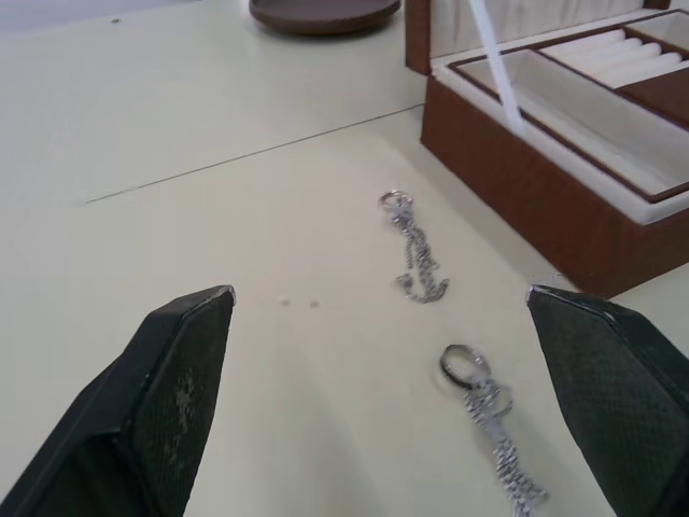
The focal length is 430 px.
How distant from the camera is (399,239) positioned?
243 millimetres

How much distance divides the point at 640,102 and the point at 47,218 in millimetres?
359

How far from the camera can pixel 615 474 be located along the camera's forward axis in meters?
0.07

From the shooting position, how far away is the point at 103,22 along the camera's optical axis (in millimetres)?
542

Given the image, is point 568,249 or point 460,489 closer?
point 460,489

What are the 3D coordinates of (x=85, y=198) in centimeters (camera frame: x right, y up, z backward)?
(-17.4, 4.0, -28.3)

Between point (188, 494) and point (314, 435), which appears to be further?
point (314, 435)

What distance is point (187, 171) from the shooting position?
11.73 inches

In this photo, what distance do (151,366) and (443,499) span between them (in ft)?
0.42

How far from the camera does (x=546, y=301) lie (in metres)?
0.09

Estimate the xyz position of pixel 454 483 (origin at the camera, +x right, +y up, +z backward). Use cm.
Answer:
(4.0, -8.2, -15.3)

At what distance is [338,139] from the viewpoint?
0.32 meters

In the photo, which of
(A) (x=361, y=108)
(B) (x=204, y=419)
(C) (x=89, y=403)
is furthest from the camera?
(A) (x=361, y=108)

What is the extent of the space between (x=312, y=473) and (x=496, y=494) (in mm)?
67

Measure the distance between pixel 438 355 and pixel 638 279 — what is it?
0.359 ft

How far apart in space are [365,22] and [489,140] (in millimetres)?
273

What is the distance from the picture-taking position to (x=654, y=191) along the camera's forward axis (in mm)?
188

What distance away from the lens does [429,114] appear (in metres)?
0.29

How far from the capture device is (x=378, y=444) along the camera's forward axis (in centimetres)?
16.4

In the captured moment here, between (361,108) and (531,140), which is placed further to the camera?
(361,108)

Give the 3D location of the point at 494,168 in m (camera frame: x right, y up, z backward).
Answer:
(0.088, 0.052, -0.246)

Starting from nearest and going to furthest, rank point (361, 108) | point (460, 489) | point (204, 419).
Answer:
point (204, 419), point (460, 489), point (361, 108)

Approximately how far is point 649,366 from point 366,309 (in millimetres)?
151
